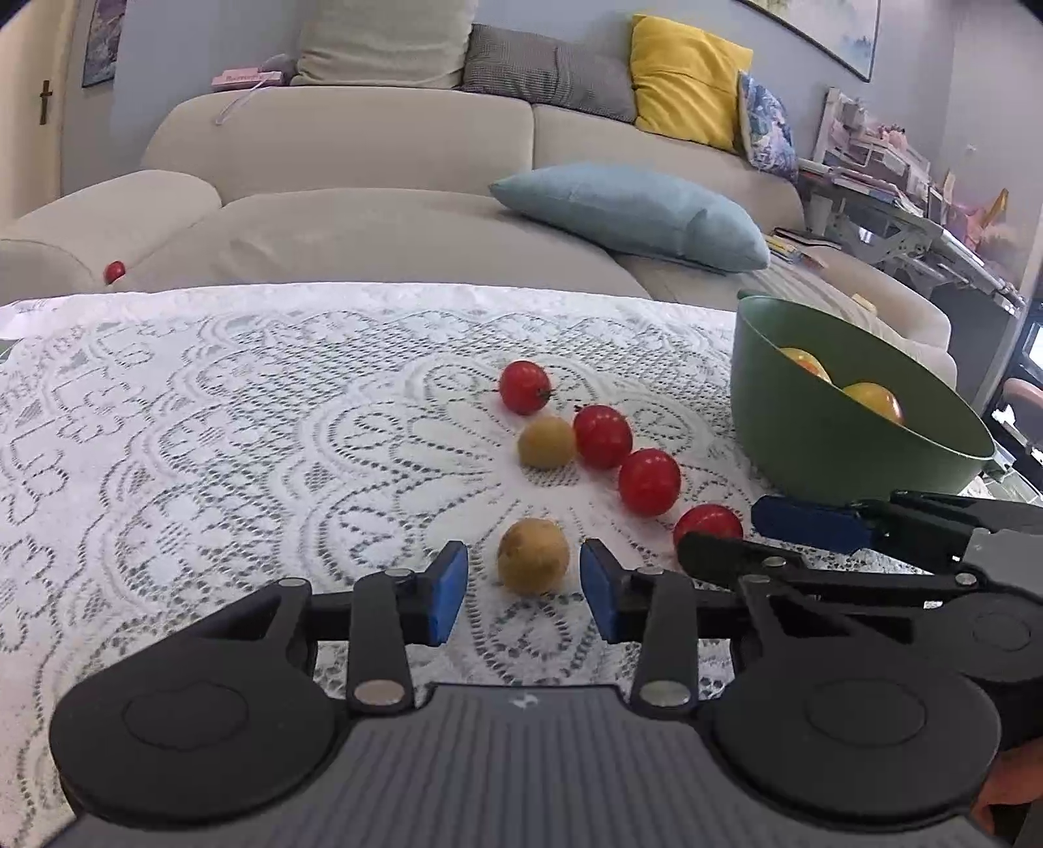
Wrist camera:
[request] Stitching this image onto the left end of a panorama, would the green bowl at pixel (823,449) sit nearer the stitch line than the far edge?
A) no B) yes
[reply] B)
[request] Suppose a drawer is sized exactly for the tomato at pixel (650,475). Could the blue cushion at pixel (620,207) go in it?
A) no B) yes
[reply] A)
